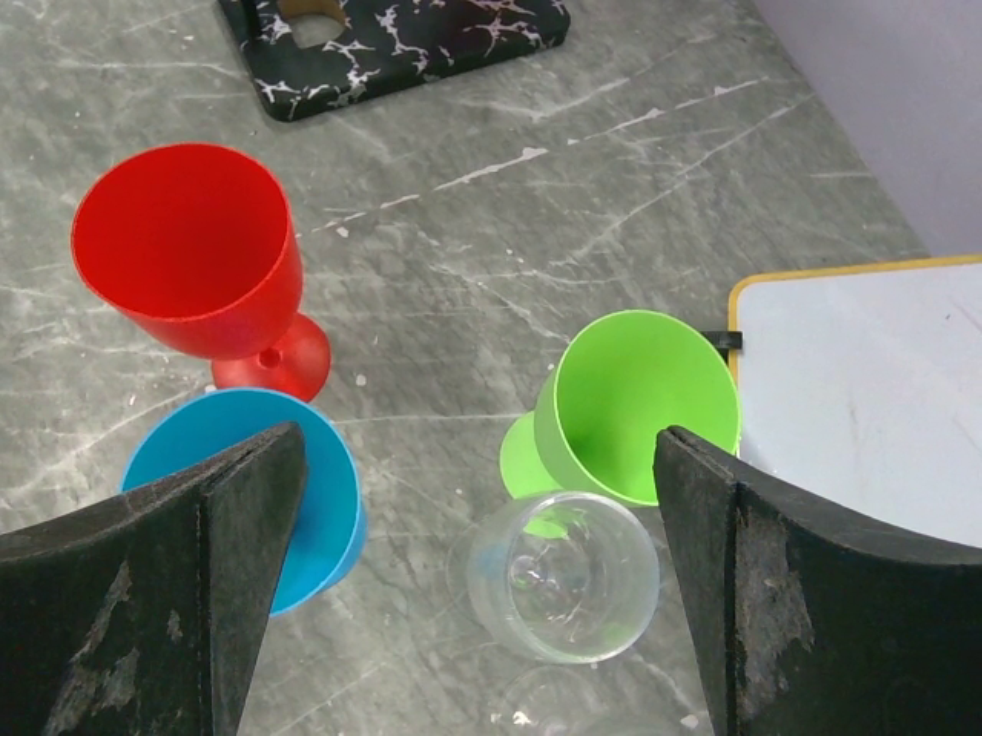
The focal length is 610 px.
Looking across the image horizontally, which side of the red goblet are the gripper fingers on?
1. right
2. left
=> 1
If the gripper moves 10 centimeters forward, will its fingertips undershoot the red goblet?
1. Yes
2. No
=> 1
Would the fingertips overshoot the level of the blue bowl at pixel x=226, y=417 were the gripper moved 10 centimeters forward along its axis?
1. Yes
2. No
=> 1
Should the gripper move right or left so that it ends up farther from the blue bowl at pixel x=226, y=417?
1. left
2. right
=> 2
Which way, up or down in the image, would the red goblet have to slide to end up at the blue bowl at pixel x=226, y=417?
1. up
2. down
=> 2
